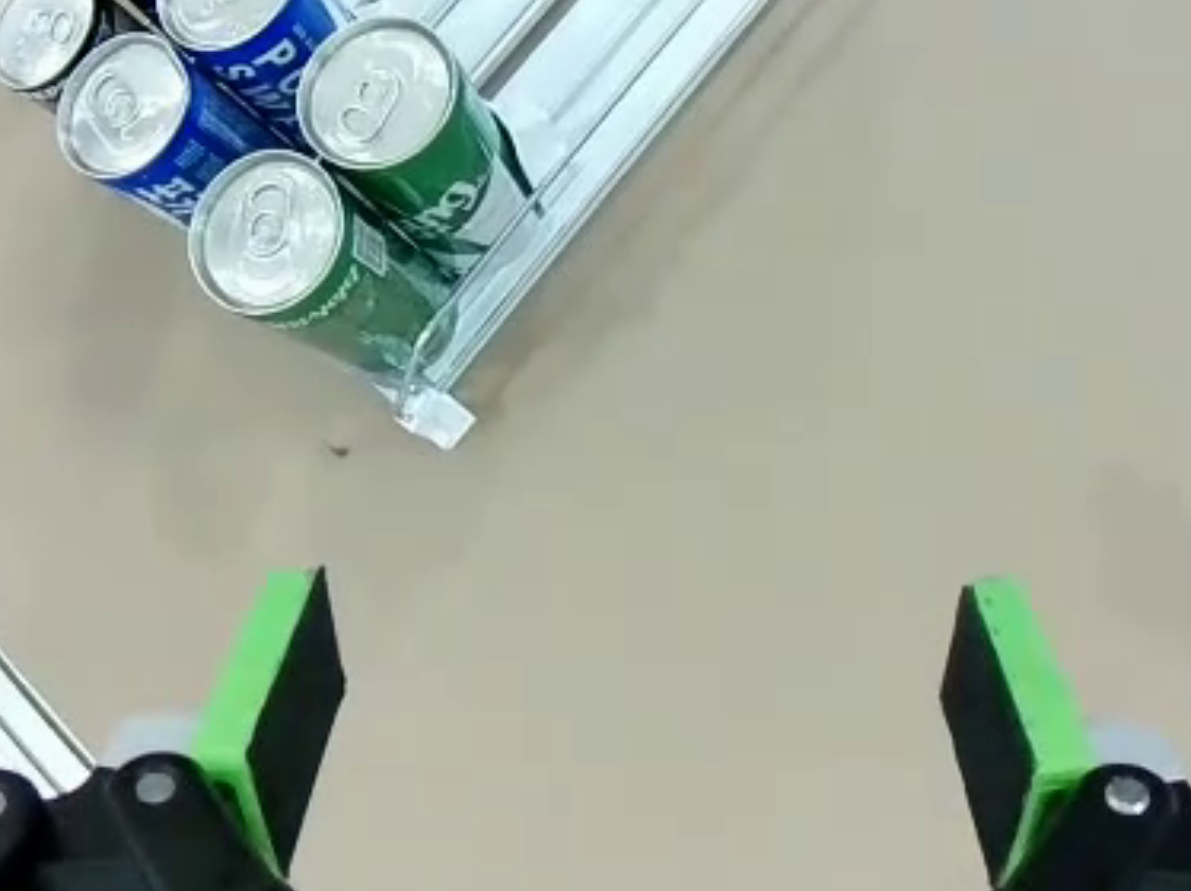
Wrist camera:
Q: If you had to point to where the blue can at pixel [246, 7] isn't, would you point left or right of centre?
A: Right.
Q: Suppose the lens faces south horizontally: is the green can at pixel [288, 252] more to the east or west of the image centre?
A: East.
